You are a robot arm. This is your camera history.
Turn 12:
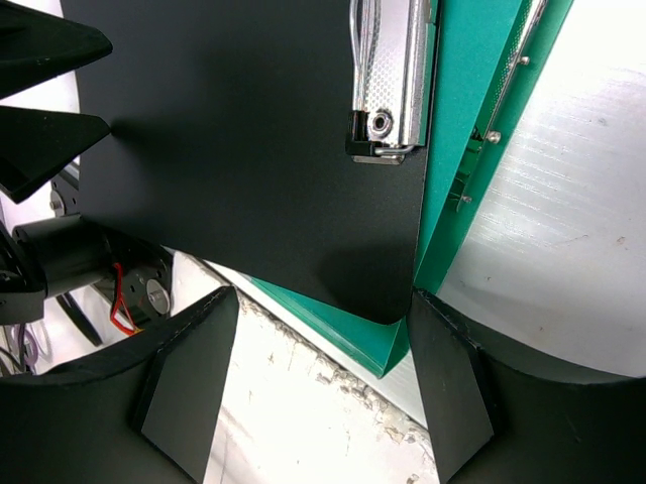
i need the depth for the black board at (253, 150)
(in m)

Around 0.198m

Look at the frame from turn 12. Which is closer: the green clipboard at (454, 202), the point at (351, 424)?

The green clipboard at (454, 202)

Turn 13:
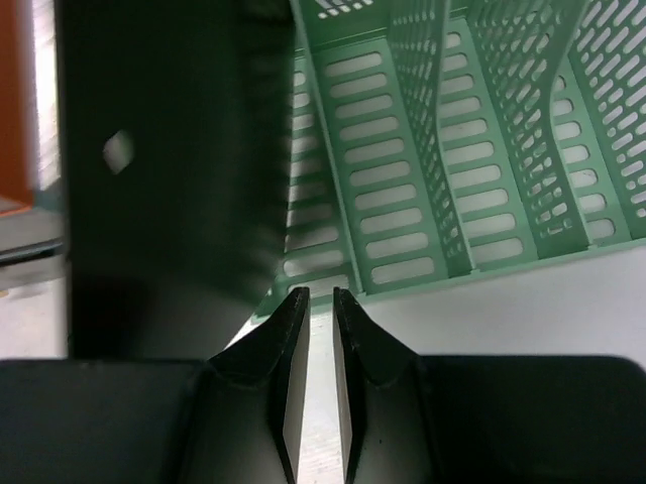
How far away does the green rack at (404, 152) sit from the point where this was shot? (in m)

Around 0.380m

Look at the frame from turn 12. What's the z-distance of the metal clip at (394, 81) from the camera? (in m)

Around 0.135m

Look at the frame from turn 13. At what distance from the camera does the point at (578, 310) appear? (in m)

Around 0.343m

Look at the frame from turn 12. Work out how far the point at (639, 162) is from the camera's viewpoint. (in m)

Around 0.116m

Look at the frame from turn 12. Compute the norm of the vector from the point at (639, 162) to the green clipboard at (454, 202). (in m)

Around 0.055m

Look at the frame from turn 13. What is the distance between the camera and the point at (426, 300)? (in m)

Around 0.361m

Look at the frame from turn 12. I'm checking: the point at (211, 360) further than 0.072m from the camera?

Yep

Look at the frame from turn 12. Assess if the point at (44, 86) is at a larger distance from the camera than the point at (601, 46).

Yep

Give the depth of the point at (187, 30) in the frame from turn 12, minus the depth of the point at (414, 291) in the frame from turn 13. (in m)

-0.147m

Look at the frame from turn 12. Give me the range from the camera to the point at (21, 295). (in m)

Around 0.278m

